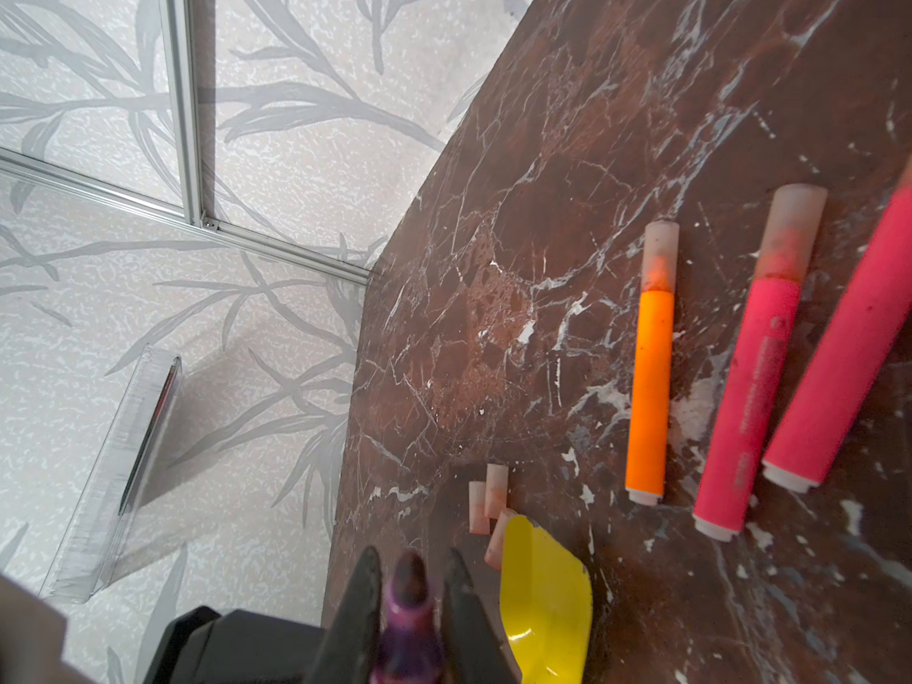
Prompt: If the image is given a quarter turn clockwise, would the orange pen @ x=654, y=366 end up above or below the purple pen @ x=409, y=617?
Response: below

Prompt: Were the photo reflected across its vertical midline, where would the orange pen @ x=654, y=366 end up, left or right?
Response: left

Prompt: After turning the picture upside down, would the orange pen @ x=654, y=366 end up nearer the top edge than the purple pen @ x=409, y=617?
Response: no

